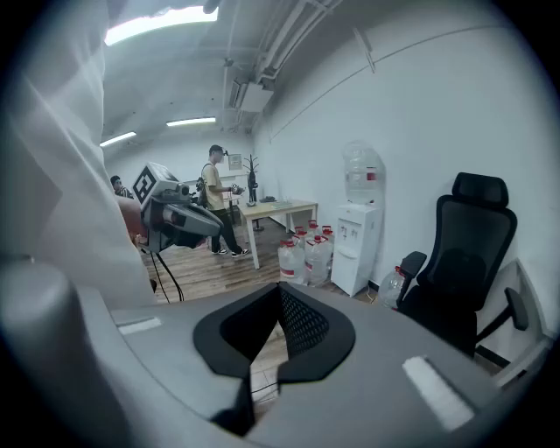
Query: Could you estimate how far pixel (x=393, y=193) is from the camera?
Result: 0.87 meters
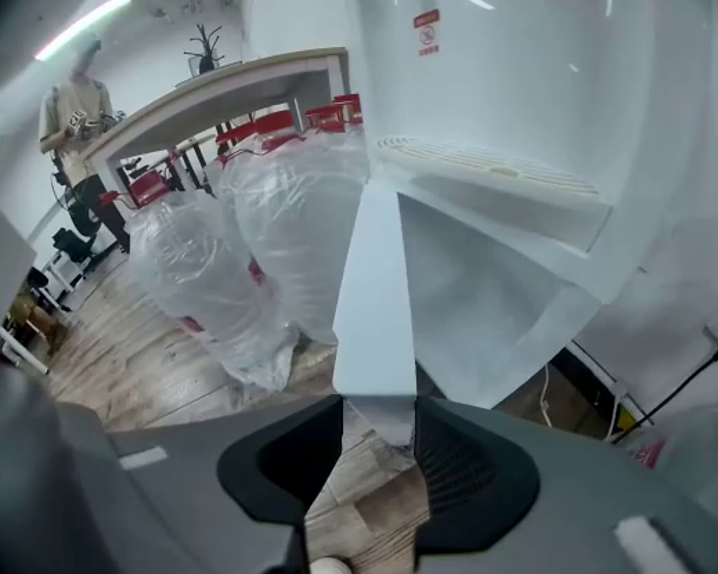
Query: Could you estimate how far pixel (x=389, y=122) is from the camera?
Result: 0.21 meters
